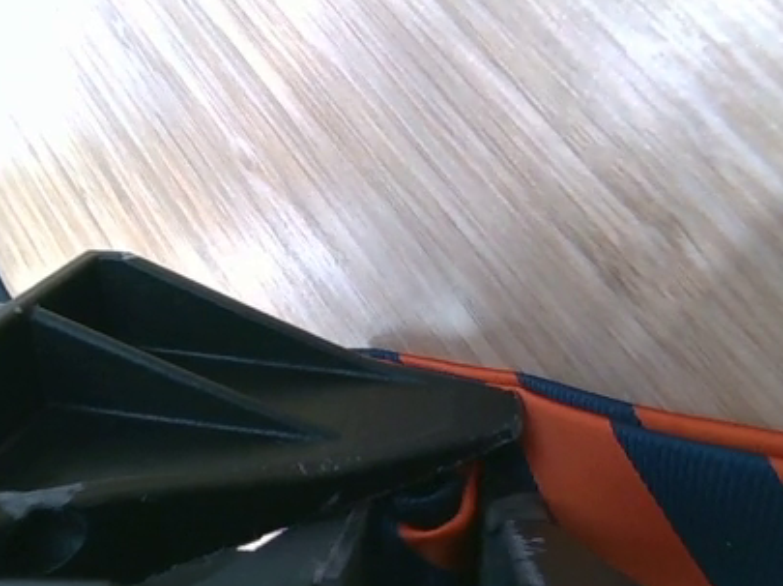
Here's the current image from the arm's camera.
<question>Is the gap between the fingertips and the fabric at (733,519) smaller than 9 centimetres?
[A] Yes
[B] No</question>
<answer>[A]</answer>
